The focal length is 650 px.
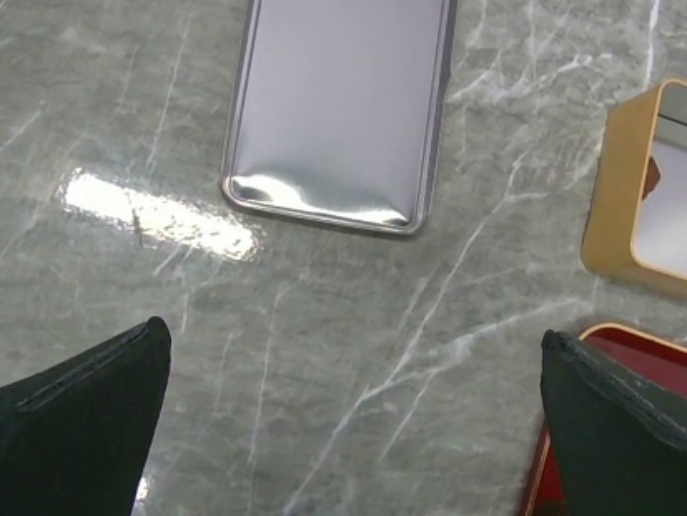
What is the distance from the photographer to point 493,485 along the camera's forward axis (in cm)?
38.1

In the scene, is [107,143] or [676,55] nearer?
[107,143]

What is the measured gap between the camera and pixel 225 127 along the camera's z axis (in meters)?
0.36

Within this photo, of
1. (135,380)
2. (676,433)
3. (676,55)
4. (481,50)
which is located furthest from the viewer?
(676,55)

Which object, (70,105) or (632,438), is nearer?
(632,438)

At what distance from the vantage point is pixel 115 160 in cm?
35.2

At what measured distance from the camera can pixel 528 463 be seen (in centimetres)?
38.6

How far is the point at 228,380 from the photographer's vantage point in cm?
35.5

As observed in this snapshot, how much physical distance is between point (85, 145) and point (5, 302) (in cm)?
9.0

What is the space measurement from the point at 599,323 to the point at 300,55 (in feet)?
0.81

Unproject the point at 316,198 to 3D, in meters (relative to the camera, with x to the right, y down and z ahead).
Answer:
(-0.015, -0.033, 0.371)

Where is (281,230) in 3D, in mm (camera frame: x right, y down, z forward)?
(-34, -15, 367)

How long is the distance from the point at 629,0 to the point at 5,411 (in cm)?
45.4

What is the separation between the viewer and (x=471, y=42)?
40.0 cm

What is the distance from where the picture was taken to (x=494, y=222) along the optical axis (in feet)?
1.29

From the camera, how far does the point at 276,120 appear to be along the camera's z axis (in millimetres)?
370

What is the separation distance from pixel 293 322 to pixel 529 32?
236mm

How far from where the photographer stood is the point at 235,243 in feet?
1.19

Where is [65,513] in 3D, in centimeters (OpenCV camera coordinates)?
(-4.4, 4.1, 10.5)

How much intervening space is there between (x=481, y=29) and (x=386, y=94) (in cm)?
7.8

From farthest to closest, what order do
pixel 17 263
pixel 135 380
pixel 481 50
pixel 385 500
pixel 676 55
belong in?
pixel 676 55 > pixel 481 50 > pixel 385 500 > pixel 17 263 > pixel 135 380

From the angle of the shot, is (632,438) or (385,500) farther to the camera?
(385,500)

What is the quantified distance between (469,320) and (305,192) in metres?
0.12
